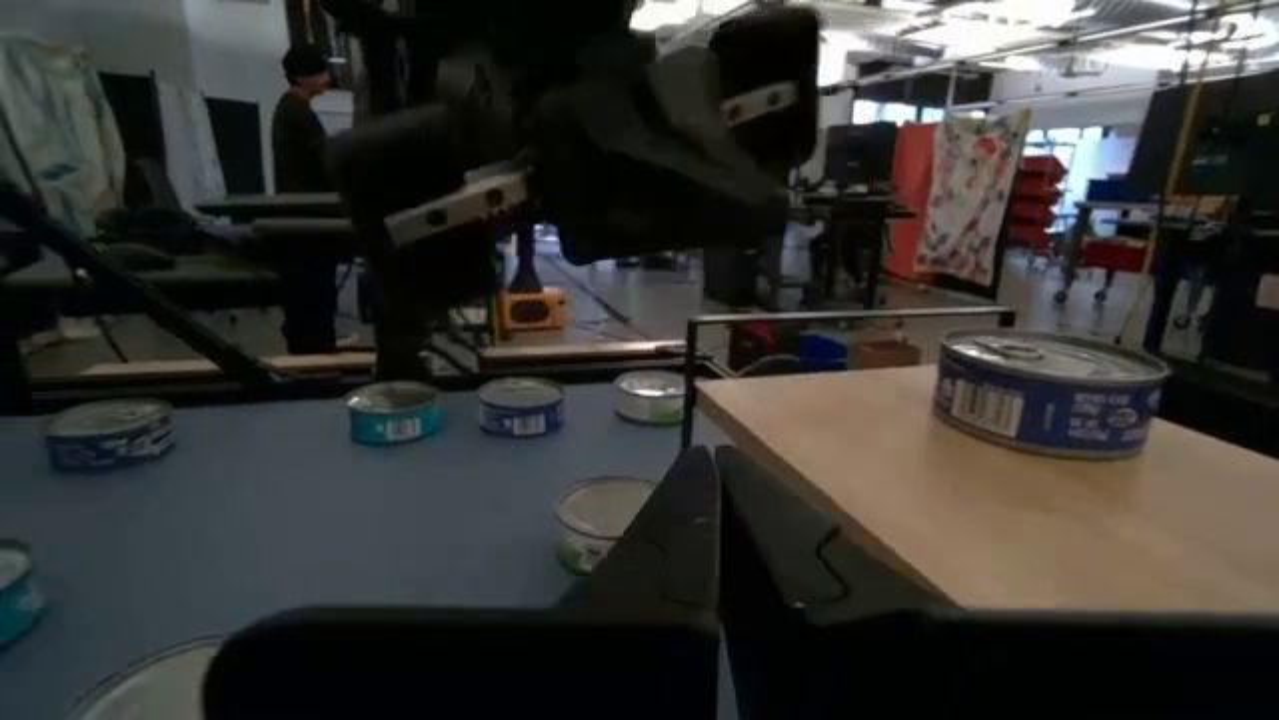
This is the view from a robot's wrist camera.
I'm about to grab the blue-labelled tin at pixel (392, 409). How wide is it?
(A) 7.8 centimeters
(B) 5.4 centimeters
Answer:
A
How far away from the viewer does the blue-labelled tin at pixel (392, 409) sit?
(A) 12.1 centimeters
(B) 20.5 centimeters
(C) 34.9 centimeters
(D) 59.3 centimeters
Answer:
D
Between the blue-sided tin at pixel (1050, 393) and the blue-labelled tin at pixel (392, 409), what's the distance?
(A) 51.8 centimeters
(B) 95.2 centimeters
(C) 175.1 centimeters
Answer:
A
